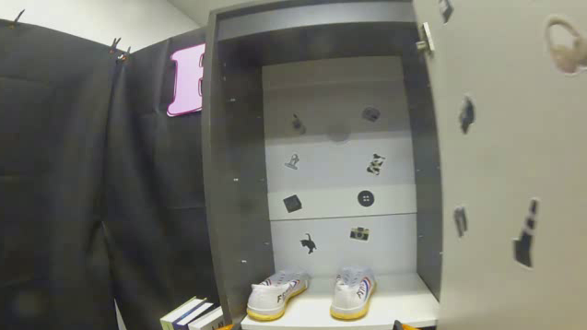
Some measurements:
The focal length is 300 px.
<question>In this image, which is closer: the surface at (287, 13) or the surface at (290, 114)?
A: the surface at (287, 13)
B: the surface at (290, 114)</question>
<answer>A</answer>
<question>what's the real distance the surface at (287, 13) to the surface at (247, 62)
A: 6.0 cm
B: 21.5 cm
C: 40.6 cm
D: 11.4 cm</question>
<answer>B</answer>
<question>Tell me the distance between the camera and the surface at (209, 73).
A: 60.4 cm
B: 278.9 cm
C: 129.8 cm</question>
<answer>A</answer>
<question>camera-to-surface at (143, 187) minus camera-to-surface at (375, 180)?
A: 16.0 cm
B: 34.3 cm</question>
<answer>A</answer>
